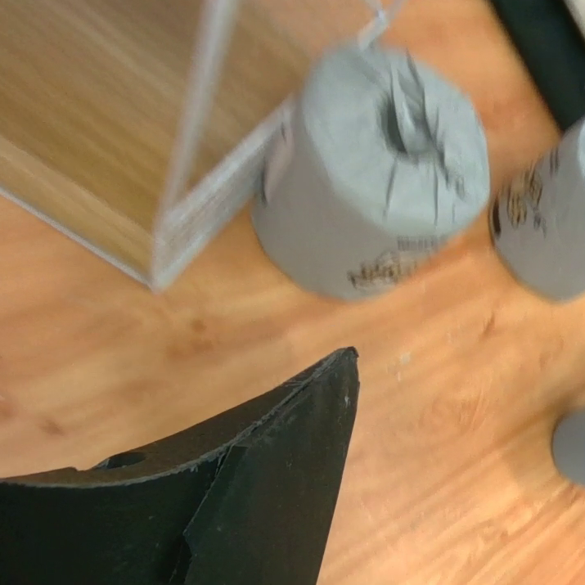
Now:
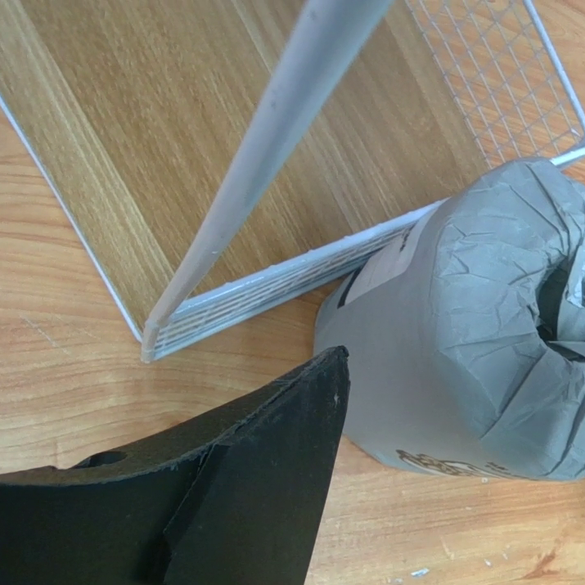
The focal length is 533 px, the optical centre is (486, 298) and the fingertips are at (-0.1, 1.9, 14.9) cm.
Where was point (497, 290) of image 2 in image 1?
[355, 136]
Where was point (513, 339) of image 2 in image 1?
[377, 160]
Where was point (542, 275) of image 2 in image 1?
[377, 113]
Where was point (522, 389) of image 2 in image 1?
[394, 184]
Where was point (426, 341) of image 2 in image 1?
[327, 186]
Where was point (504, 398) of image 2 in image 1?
[386, 194]
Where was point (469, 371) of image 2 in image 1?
[359, 190]
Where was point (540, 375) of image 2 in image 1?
[402, 173]
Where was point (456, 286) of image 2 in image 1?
[328, 143]
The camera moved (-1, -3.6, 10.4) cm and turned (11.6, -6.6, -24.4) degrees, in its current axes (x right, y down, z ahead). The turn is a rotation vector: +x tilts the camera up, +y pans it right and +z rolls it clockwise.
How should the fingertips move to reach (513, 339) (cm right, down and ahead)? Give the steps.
Same point in image 1: (377, 160)
Lens distortion: small
Corrected for the turn = (377, 160) rotated by (-11.6, 6.6, 24.4) degrees = (482, 251)
Shift in y = 251 - 339 = -88 px
Pixels from centre = 251 - 298 = -47 px
Depth = (focal length × move down - pixels from centre × move ahead) / shift = (533 × (-3.6) - (-47) × 10.4) / (-88) = (-1918.8 - (-488.8)) / (-88) = -1430 / (-88) = 16.2 cm
Right of the camera = (x - centre x) × depth / focal length = (513 - 486) × 16.2 / 533 = 0.8 cm
Down from the camera = (y - centre y) × depth / focal length = (339 - 298) × 16.2 / 533 = 1.2 cm
From the fingertips = (right, down, depth) - fingertips = (0.8, 1.2, 16.2) - (-0.1, 1.9, 14.9) = (0.9, -0.7, 1.3) cm
Between the fingers? maybe
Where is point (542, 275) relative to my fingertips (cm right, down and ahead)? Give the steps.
Same point in image 1: (377, 113)
Lens distortion: small
Corrected for the turn = (377, 113) rotated by (-11.6, 6.6, 24.4) degrees = (501, 212)
Shift in y = 212 - 275 = -63 px
Pixels from centre = 212 - 298 = -86 px
Depth = (focal length × move down - pixels from centre × move ahead) / shift = (533 × (-3.6) - (-86) × 10.4) / (-63) = (-1918.8 - (-894.4)) / (-63) = -1024.4 / (-63) = 16.3 cm
Right of the camera = (x - centre x) × depth / focal length = (542 - 486) × 16.3 / 533 = 1.7 cm
Down from the camera = (y - centre y) × depth / focal length = (275 - 298) × 16.3 / 533 = -0.7 cm
From the fingertips = (right, down, depth) - fingertips = (1.7, -0.7, 16.3) - (-0.1, 1.9, 14.9) = (1.8, -2.6, 1.4) cm
Between the fingers? no
